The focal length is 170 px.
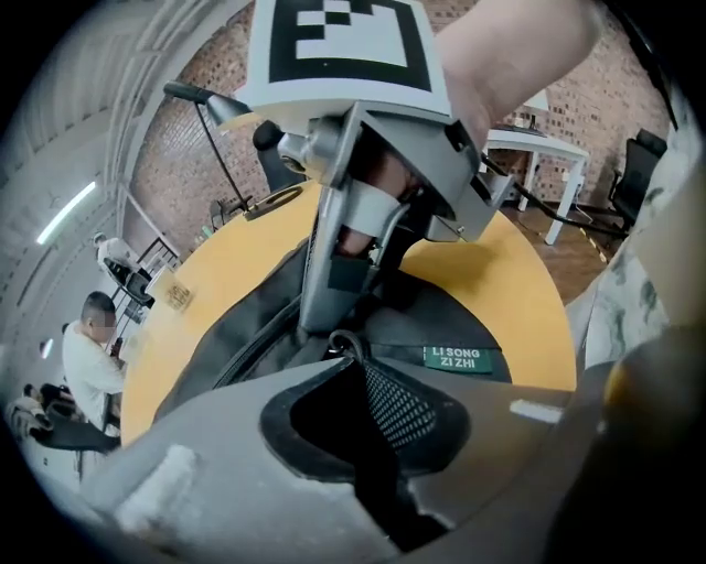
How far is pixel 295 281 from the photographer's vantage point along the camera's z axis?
0.137m

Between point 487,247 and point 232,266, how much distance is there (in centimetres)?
42.9

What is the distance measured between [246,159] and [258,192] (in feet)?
1.371

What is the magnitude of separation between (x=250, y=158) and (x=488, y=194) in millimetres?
2152

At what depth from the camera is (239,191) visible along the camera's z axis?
5.619 feet

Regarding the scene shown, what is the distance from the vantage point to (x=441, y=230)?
96 mm

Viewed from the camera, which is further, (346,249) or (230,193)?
(230,193)

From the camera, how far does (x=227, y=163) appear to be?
141.3cm

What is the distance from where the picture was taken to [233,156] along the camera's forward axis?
1349 millimetres

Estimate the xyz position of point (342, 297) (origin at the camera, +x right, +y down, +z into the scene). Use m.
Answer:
(-0.009, 0.012, 0.096)

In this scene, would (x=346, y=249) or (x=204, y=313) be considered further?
(x=204, y=313)

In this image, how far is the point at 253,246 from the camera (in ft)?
1.065

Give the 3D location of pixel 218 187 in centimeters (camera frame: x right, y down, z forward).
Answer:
(-184.3, -119.9, 167.7)

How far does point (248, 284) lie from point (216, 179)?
8.129ft

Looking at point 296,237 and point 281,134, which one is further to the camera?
point 281,134

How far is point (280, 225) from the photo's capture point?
0.352 metres

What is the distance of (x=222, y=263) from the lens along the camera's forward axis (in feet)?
1.067
